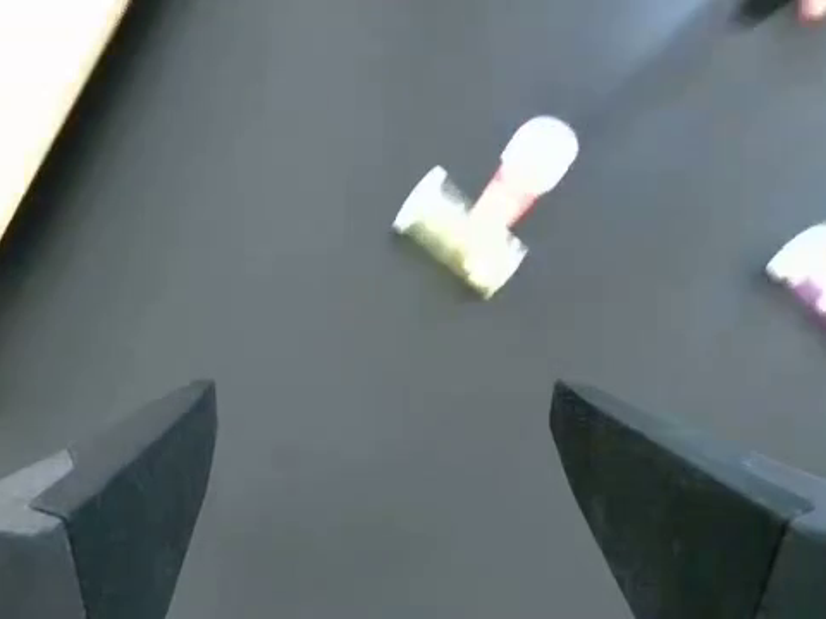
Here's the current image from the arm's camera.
Relative to the gripper, how far over to the left or right is the yellow-green bottle at pixel (460, 232), in cm? Tell me briefly. Probably 5.4 cm to the right.
Work out how far the yellow-green bottle at pixel (460, 232) is from the camera's viewpoint. Use cm. Answer in a sentence. The camera is 28.0 cm from the yellow-green bottle at pixel (460, 232).
